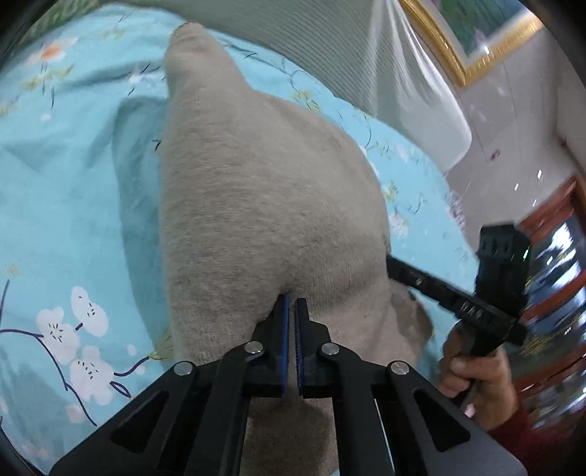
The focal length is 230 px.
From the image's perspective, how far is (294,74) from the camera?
343 millimetres

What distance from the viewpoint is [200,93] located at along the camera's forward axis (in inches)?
4.26

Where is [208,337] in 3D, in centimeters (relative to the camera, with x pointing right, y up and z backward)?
(-3.2, -3.7, -8.2)

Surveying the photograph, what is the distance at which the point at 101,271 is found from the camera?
0.087 metres

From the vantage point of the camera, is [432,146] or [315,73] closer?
[315,73]

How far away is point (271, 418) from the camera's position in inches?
3.29

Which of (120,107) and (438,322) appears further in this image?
(438,322)

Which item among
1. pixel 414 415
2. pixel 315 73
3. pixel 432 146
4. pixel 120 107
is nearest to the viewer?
pixel 414 415

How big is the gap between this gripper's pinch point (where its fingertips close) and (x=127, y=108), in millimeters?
206

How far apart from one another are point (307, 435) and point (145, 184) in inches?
6.88

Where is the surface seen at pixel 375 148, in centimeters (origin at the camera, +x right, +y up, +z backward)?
(19.8, 22.0, -45.9)

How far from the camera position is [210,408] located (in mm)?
49

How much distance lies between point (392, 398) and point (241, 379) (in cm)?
5.0

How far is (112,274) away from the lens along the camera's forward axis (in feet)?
0.297

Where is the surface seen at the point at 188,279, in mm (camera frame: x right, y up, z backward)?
(-41, -14, -84)

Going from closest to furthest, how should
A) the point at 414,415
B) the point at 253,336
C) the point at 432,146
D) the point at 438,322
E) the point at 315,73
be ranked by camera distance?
the point at 414,415 < the point at 253,336 < the point at 438,322 < the point at 315,73 < the point at 432,146

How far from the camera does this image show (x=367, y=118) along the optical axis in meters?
0.510

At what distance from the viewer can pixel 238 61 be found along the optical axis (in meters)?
0.247

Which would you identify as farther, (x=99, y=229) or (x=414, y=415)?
(x=99, y=229)

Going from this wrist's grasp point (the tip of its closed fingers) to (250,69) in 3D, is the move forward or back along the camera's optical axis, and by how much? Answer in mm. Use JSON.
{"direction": "forward", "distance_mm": 124}

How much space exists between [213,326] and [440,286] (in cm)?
19.4

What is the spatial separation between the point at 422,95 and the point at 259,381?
827 mm

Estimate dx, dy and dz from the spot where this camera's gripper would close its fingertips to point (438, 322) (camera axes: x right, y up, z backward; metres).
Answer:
(0.209, -0.074, -0.123)

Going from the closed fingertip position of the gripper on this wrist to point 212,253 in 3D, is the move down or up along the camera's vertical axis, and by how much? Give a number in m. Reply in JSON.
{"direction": "up", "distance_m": 0.031}

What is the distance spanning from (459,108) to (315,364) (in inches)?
43.51

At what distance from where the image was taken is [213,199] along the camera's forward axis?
0.092 meters

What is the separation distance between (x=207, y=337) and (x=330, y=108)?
44.4 cm
